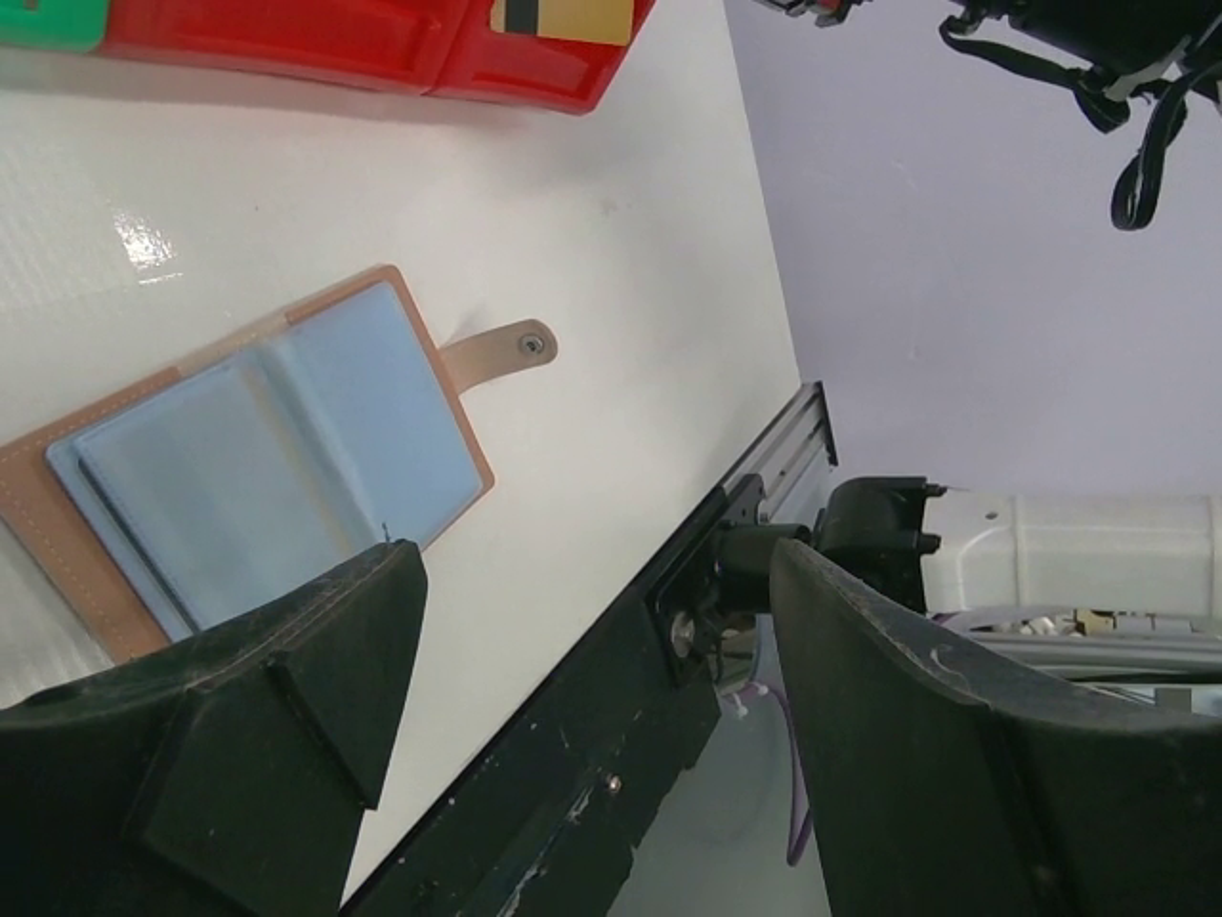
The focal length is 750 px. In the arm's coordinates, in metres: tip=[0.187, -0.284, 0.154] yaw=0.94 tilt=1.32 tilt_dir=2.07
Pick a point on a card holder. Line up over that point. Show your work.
Card holder: at (312, 440)
Where the gripper would land: (208, 560)
Offset right in the image ≈ 0.032 m
Offset up in the image ≈ 0.043 m
Image right, in the arm's axes = (cos(yaw), sin(yaw)) = (cos(0.94), sin(0.94)) = (0.590, 0.808)
Image up, in the arm's axes = (-sin(yaw), cos(yaw)) = (-0.808, 0.590)
Move = offset right · image right + offset up · image up = 0.032 · (0.590, 0.808) + 0.043 · (-0.808, 0.590) = (-0.016, 0.051) m
New position = tip + move = (0.187, -0.284) + (-0.016, 0.051) = (0.171, -0.233) m
Length of the move = √((-0.016)² + 0.051²) = 0.053 m
Lined up to begin with (within 0.02 m)? 0.053 ≥ 0.02, so no
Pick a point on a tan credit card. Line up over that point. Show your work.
Tan credit card: at (604, 29)
Where the gripper would land: (208, 560)
Offset right in the image ≈ 0.079 m
Offset up in the image ≈ 0.199 m
Image right, in the arm's axes = (cos(yaw), sin(yaw)) = (cos(0.94), sin(0.94)) = (0.590, 0.808)
Image up, in the arm's axes = (-sin(yaw), cos(yaw)) = (-0.808, 0.590)
Move = offset right · image right + offset up · image up = 0.079 · (0.590, 0.808) + 0.199 · (-0.808, 0.590) = (-0.114, 0.181) m
New position = tip + move = (0.187, -0.284) + (-0.114, 0.181) = (0.073, -0.103) m
Length of the move = √((-0.114)² + 0.181²) = 0.214 m
Lined up to begin with (within 0.02 m)? 0.214 ≥ 0.02, so no
